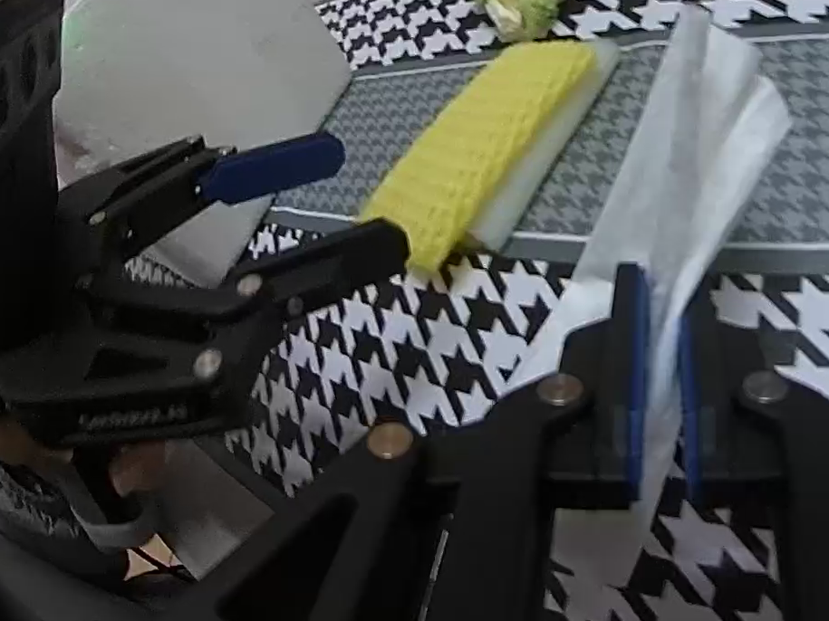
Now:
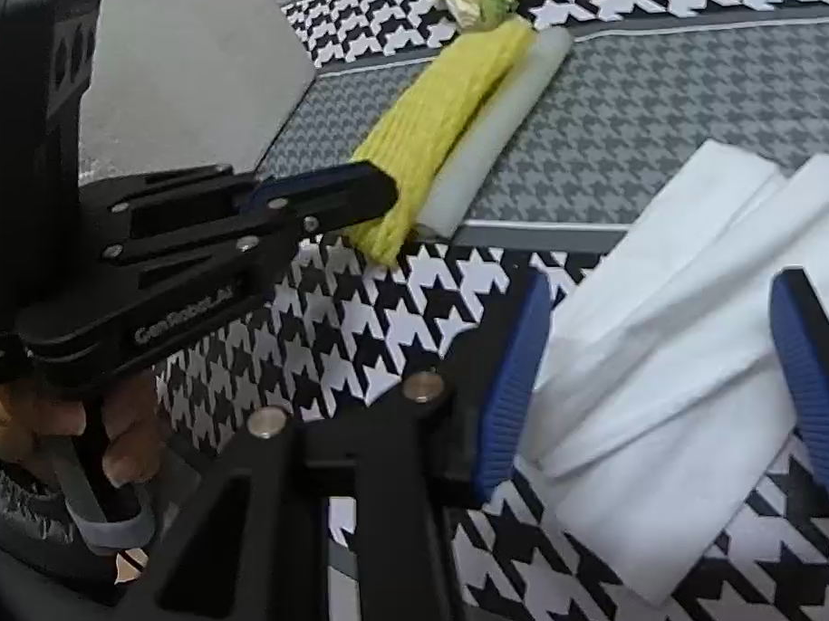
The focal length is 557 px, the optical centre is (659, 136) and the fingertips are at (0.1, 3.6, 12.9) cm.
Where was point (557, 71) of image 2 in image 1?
[605, 83]
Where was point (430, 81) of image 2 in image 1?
[474, 91]
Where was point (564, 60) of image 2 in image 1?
[612, 71]
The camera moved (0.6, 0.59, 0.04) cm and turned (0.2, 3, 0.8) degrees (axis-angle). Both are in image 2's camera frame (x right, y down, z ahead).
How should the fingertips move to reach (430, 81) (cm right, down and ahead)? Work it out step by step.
In image 1: (474, 91)
Lens distortion: too large to triangulate
Estimated depth: about 22.3 cm
Right of the camera: about -9.8 cm
Down from the camera: about -2.4 cm
From the fingertips = (right, down, depth) - fingertips = (-9.8, -2.4, 22.3) - (0.1, 3.6, 12.9) = (-9.9, -6.0, 9.4) cm
Is that point where the fingertips would close? no
